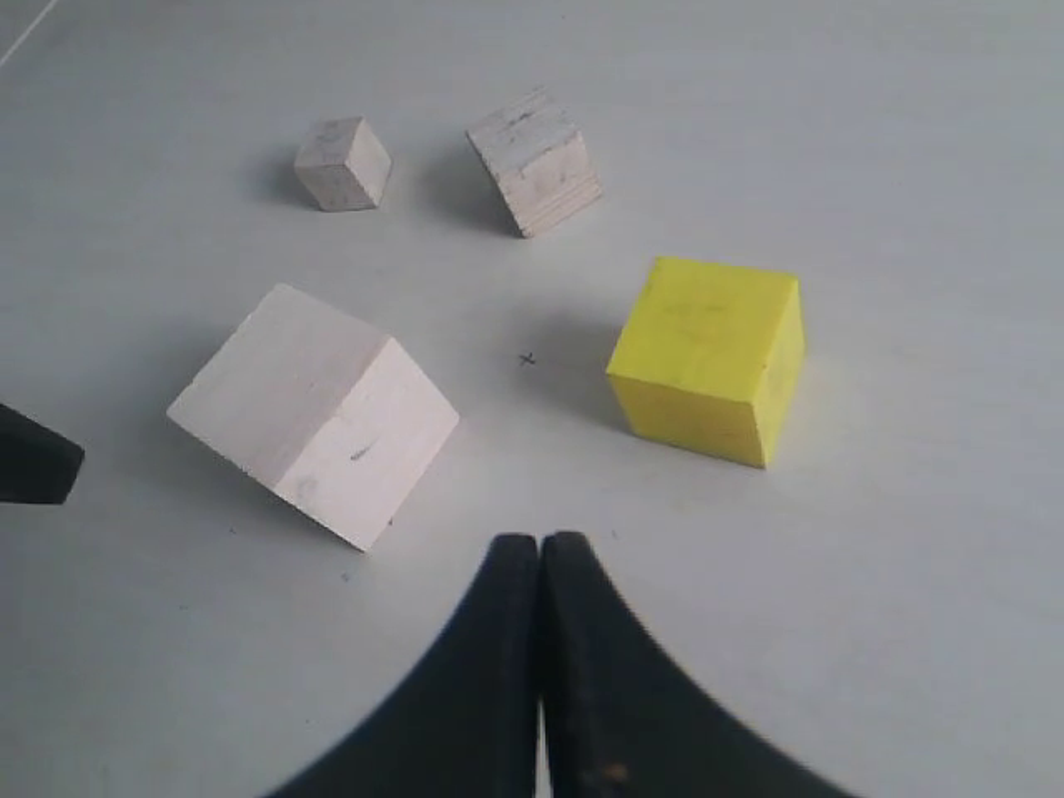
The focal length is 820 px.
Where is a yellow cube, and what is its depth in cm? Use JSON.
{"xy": [714, 356], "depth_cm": 31.5}
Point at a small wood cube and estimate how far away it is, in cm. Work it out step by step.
Pixel: (532, 162)
Opposite edges: (508, 107), (568, 216)
Apparent size = sqrt((568 - 508)**2 + (216 - 107)**2) = 124 px
Physical size ~ 6.7 cm
Depth = focal length * physical size / apparent size = 820 * 6.7 / 124 = 44.3 cm
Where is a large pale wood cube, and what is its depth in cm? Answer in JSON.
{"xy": [318, 411], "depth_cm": 34.1}
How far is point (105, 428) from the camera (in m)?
0.498
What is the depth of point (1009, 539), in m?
0.304
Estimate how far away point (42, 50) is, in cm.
80.0
